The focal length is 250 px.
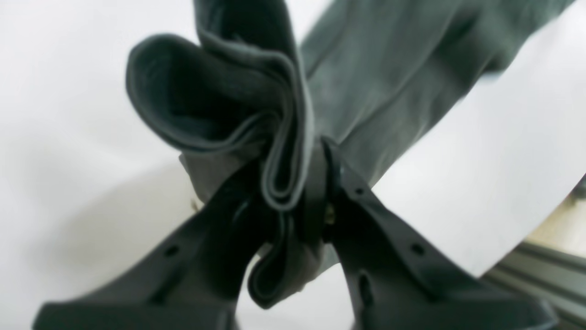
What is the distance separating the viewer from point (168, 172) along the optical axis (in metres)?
0.203

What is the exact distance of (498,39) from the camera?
21.0 cm

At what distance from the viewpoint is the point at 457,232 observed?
22.0cm

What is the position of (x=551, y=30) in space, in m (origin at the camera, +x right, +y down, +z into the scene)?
(0.225, -0.122, 0.215)

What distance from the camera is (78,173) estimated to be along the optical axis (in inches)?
8.02

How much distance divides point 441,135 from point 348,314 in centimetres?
17.1

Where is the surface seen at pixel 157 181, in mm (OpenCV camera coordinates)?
(-115, 12, 203)

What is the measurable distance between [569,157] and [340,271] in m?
0.230

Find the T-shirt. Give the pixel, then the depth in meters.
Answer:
(375, 92), 0.188 meters

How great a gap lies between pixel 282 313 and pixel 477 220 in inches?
7.44

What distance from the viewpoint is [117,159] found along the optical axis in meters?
0.203

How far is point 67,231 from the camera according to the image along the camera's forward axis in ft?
0.667

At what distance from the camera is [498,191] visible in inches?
8.69

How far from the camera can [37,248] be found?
20.4 centimetres

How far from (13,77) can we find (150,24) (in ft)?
0.411
